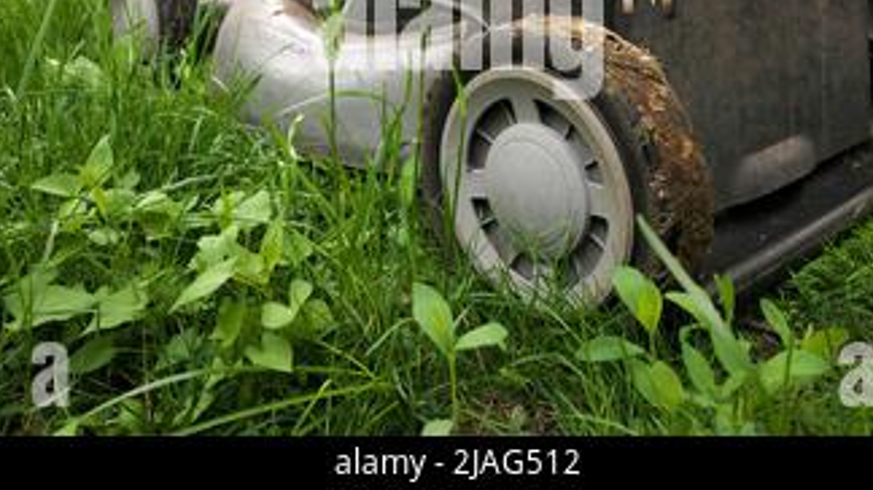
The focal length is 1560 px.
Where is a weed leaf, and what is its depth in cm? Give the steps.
Location: (432, 316)
Opposite edges: (418, 284), (451, 354)
Size in the image = √((451 − 418)² + (354 − 284)²) = 77 px
Physical size ≈ 5.1 cm
Depth = focal length × physical size / size in the image = 1560 × 5.1 / 77 = 103.3 cm
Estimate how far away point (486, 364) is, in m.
1.122
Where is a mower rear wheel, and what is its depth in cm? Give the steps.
Location: (564, 168)
Opposite edges: (424, 146), (709, 195)
Size in the image = √((709 − 424)² + (195 − 146)²) = 289 px
Physical size ≈ 21.3 cm
Depth = focal length × physical size / size in the image = 1560 × 21.3 / 289 = 115.0 cm
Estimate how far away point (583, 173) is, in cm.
113.3
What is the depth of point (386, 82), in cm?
134.9
